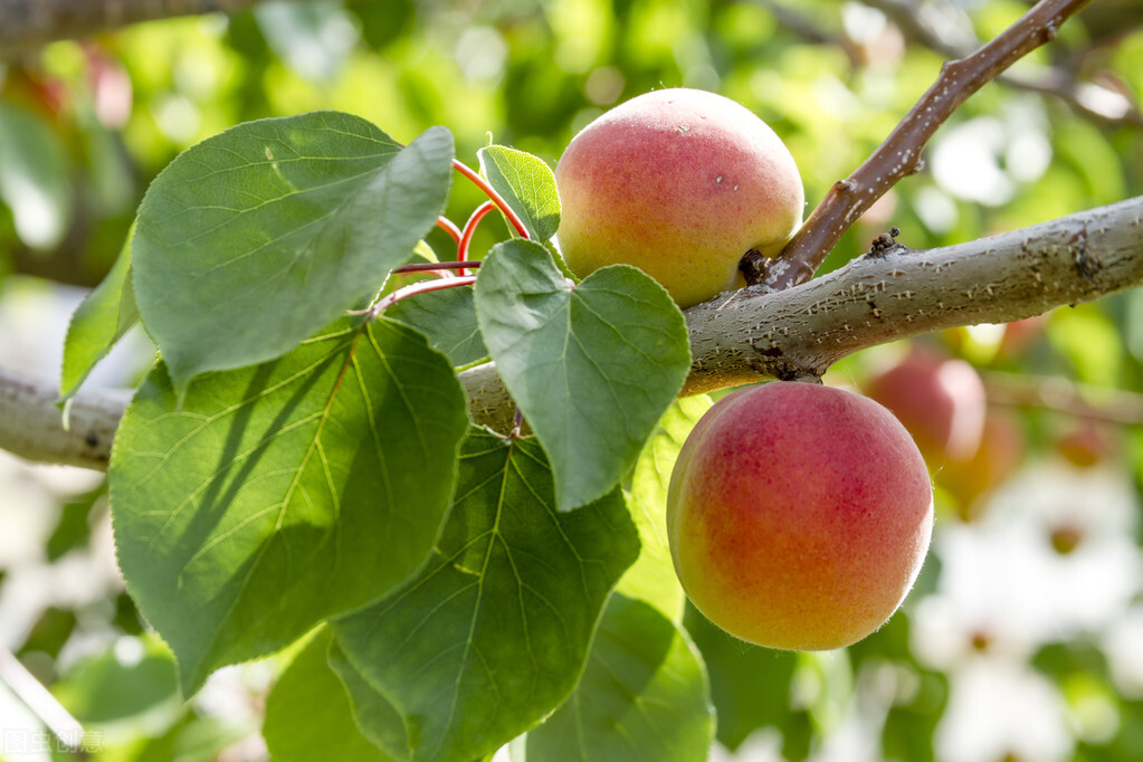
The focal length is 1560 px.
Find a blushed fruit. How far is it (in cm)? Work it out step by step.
Location: (799, 514)
Opposite edges: (783, 382), (815, 649)
Apparent span = sqrt((815 - 783)^2 + (649 - 382)^2) = 269 px
Actual span ≈ 4.8 cm
Depth = focal length * actual span / apparent span = 1560 * 4.8 / 269 = 27.8 cm
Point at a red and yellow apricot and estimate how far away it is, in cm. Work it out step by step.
Location: (677, 191)
Opposite edges: (560, 196), (800, 187)
Apparent span = sqrt((800 - 560)^2 + (196 - 187)^2) = 240 px
Actual span ≈ 4.7 cm
Depth = focal length * actual span / apparent span = 1560 * 4.7 / 240 = 30.6 cm
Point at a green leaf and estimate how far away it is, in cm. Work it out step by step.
Location: (284, 492)
Opposite edges: (133, 594), (451, 371)
Apparent span = sqrt((451 - 133)^2 + (594 - 371)^2) = 388 px
Actual span ≈ 6.6 cm
Depth = focal length * actual span / apparent span = 1560 * 6.6 / 388 = 26.5 cm
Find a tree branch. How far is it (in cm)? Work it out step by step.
Location: (752, 324)
Opposite edges: (0, 445), (1136, 260)
Apparent span = sqrt((1136 - 0)^2 + (445 - 260)^2) = 1151 px
Actual span ≈ 20.3 cm
Depth = focal length * actual span / apparent span = 1560 * 20.3 / 1151 = 27.5 cm
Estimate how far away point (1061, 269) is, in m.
0.251
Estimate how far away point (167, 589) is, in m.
0.260
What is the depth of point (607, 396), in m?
0.247
